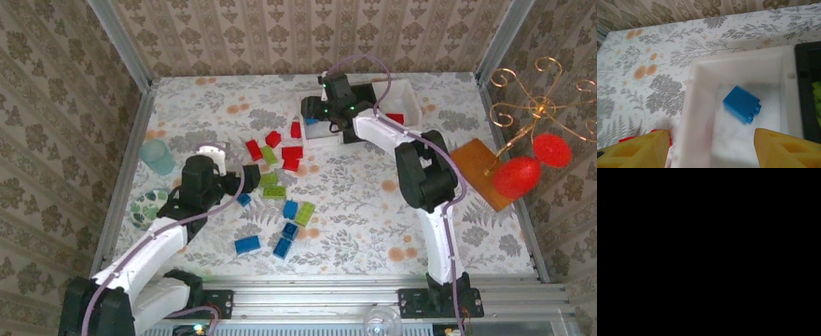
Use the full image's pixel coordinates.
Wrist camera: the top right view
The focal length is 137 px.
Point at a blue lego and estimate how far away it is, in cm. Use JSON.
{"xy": [741, 104], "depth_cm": 18.2}
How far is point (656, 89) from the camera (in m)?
0.304
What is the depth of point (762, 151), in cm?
8.0
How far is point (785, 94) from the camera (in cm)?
12.7
